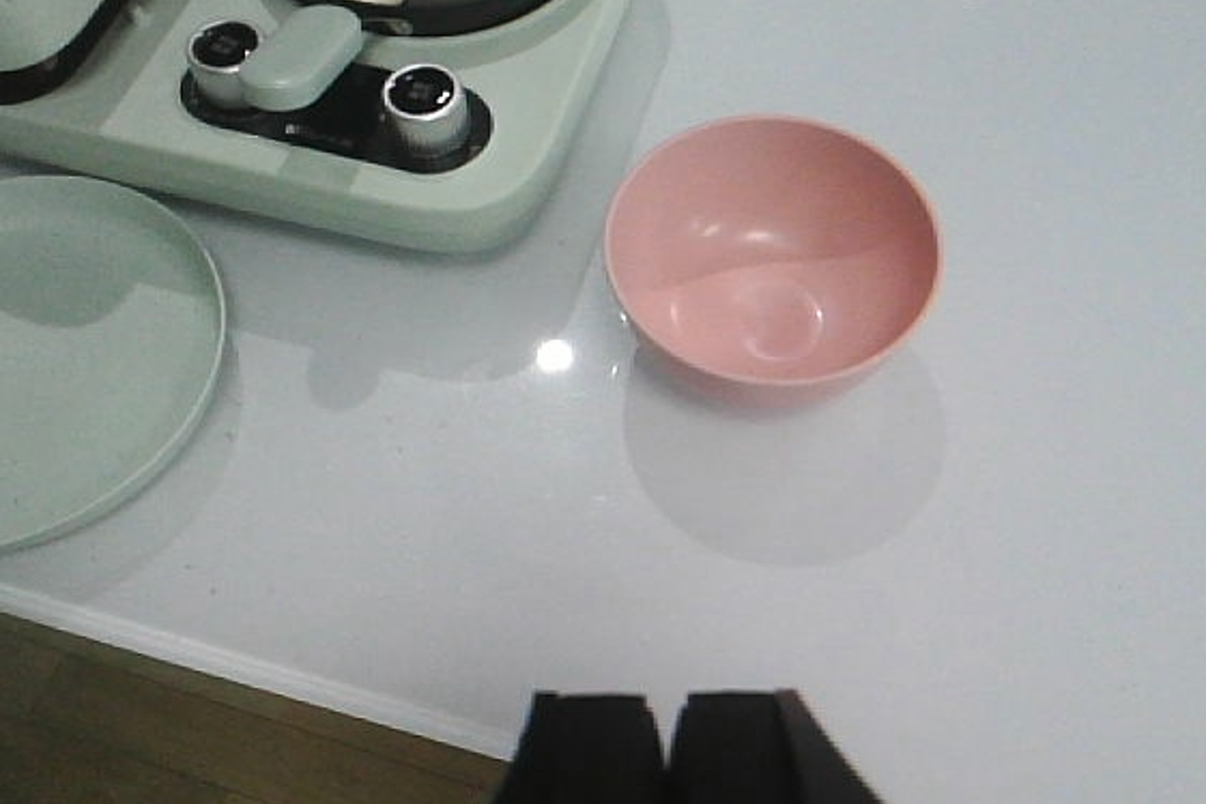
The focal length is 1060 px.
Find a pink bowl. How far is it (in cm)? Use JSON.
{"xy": [774, 248], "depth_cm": 47.2}
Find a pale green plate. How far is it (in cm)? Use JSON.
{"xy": [91, 286], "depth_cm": 46.9}
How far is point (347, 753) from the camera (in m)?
1.14
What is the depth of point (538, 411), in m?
0.45
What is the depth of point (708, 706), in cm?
11.0
